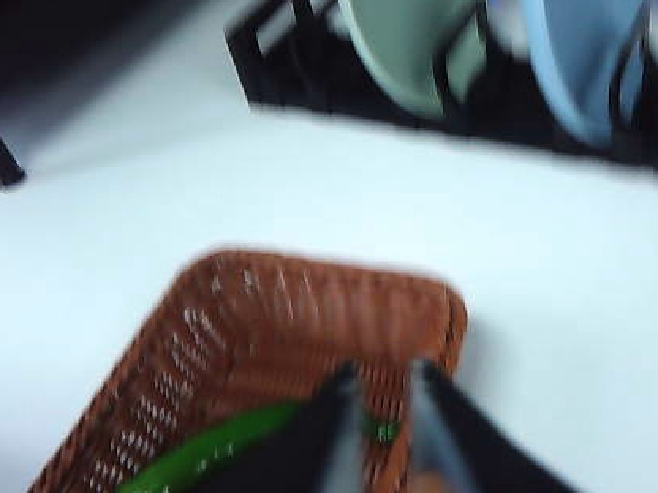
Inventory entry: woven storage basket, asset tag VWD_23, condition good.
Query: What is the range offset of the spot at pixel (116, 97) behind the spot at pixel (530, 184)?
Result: Roughly 231mm.
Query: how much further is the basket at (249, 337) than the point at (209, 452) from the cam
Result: 89mm behind.
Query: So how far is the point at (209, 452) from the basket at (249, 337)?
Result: 104mm
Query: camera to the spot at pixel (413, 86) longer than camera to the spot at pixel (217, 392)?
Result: Yep
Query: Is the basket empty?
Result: No, there is a green object in it.
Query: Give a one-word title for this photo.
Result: Basket
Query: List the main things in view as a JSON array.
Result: ["brown woven basket", "long green object", "black rack", "pale green dish", "light blue dish", "white surface", "gripper"]
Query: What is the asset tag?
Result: The asset tag is VWD_23.
